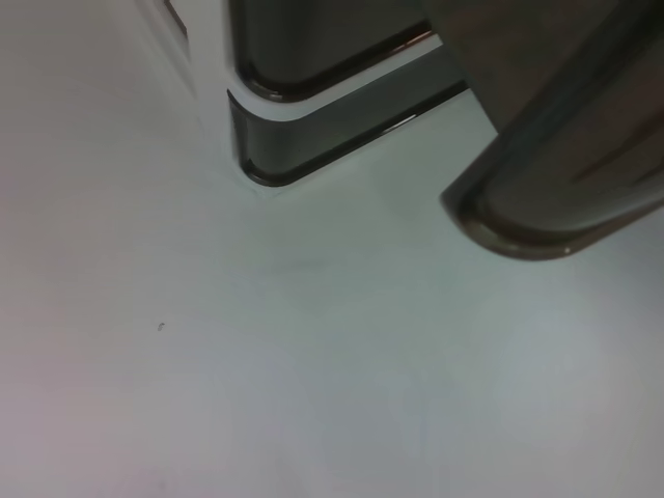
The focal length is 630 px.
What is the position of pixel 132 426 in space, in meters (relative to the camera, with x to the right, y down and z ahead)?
(-0.094, 0.080, 0.301)

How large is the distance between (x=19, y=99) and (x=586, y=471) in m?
0.323

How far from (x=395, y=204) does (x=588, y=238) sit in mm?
197

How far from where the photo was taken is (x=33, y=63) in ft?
1.005

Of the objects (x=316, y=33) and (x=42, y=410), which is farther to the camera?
(x=42, y=410)

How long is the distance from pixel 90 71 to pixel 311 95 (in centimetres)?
14.8

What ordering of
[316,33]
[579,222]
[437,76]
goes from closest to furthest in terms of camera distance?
[579,222]
[316,33]
[437,76]

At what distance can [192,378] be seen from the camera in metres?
0.303

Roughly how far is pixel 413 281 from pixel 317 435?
0.086 meters

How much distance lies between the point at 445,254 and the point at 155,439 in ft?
0.536

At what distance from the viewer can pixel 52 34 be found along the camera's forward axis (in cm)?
30.7

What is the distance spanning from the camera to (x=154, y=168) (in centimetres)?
30.6

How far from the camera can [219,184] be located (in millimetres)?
306

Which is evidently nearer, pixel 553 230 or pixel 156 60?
pixel 553 230

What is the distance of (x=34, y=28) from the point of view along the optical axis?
30.7cm

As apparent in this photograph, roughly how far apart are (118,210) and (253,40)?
14.8 cm

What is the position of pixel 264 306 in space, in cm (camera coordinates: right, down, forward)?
(-3.2, 2.4, 30.5)

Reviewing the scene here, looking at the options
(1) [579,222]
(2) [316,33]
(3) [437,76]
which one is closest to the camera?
(1) [579,222]

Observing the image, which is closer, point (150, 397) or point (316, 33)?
point (316, 33)

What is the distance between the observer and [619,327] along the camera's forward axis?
308mm

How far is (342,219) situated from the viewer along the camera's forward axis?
307mm

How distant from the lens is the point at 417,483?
303mm

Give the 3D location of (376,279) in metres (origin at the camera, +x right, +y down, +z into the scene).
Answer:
(0.022, 0.011, 0.306)
